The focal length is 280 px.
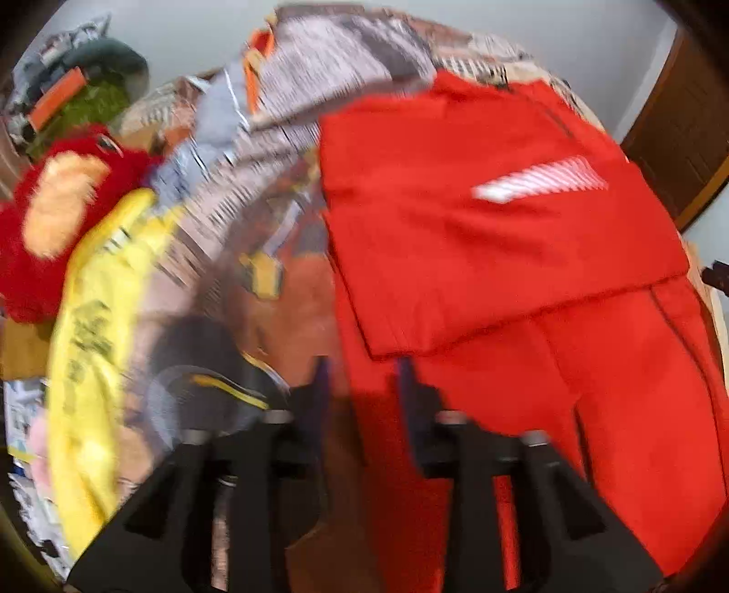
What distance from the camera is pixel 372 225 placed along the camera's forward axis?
20.6 cm

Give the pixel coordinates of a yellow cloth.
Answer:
(91, 319)

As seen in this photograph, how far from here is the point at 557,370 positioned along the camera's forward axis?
12.4cm

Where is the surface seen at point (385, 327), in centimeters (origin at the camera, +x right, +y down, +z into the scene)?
(1.2, 2.0, 16.9)

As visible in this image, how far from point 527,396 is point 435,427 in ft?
0.251

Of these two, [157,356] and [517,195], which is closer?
[157,356]

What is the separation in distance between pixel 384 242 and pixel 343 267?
3.5 centimetres

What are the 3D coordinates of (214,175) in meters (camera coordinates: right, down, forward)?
(-0.163, -0.127, 0.250)

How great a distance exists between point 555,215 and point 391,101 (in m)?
0.214

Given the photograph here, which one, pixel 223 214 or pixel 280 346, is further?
pixel 223 214

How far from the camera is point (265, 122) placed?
274mm

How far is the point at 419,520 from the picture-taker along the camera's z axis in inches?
4.09

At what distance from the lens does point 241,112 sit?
270 millimetres

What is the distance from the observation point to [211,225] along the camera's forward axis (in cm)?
21.8

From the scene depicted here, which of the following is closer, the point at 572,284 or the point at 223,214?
the point at 572,284

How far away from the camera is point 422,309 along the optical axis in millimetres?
177

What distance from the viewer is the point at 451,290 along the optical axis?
17.5cm

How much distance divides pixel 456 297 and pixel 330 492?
136 mm

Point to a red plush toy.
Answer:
[50, 219]
